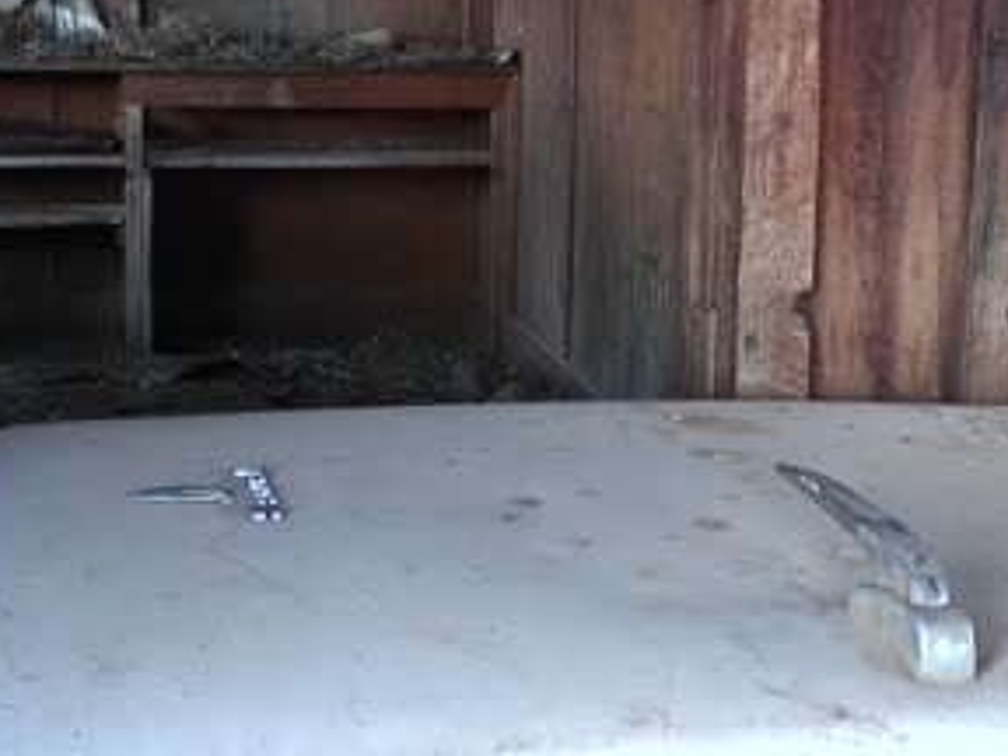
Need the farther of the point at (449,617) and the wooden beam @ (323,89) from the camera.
the wooden beam @ (323,89)
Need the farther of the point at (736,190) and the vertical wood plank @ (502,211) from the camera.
the vertical wood plank @ (502,211)
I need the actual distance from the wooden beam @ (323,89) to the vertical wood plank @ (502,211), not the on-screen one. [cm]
37.9 cm
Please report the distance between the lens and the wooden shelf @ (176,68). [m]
4.712 m
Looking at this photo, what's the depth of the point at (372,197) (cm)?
516.4 cm
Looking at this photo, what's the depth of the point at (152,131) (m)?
4.859 m
